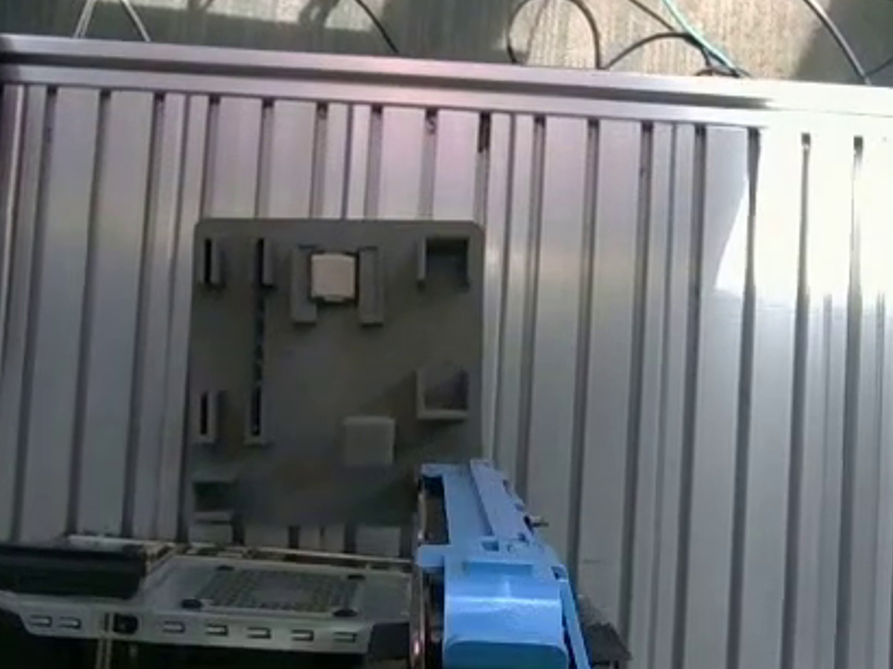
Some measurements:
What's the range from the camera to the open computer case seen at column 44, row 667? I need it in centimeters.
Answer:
57.9 cm
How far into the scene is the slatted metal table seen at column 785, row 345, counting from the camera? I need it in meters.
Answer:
0.633 m
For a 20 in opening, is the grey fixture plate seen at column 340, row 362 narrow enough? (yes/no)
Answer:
yes
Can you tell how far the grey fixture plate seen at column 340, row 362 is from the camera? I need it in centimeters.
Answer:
61.4 cm
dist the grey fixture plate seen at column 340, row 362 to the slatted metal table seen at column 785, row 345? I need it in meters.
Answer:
0.324 m
